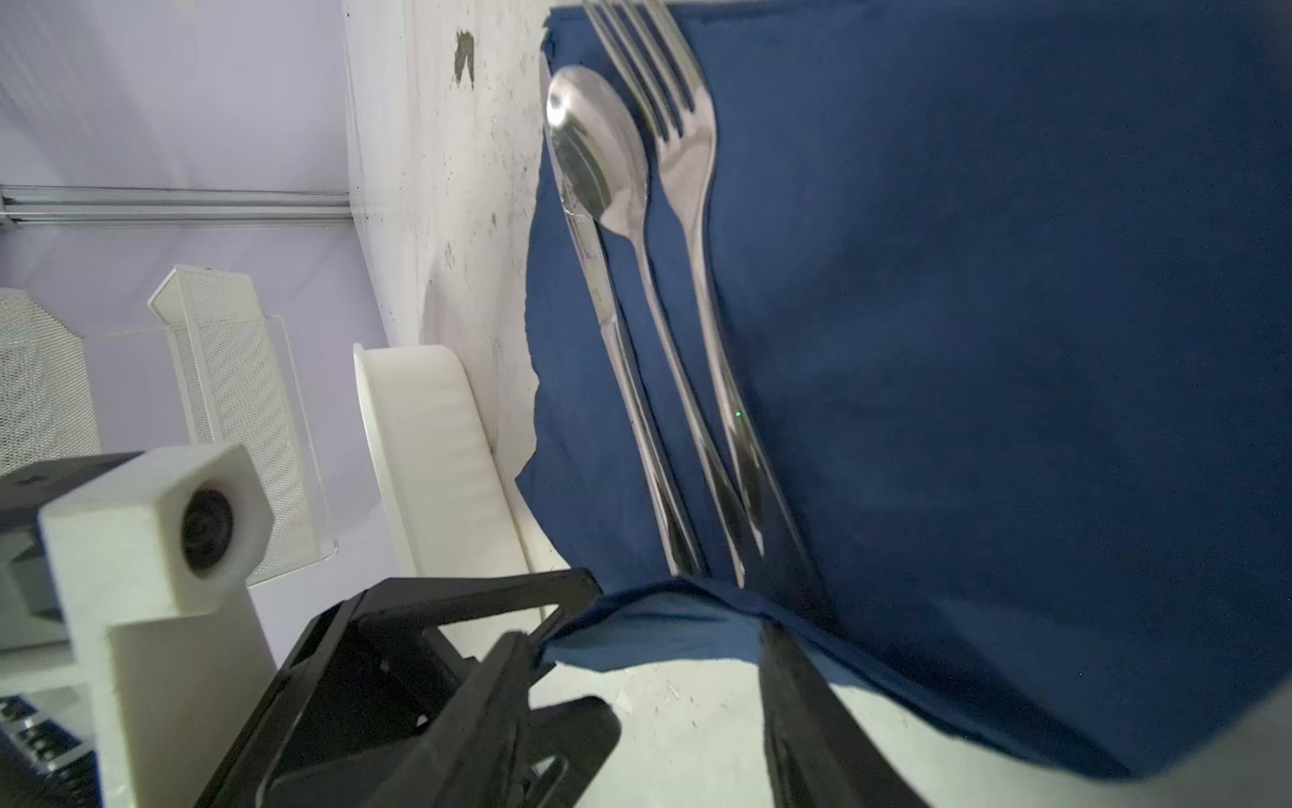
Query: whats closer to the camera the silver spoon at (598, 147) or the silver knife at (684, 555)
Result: Comparing the silver spoon at (598, 147) and the silver knife at (684, 555), the smaller distance from the camera belongs to the silver spoon.
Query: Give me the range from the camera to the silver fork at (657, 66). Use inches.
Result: The estimated depth of the silver fork at (657, 66) from the camera is 4.6 inches.
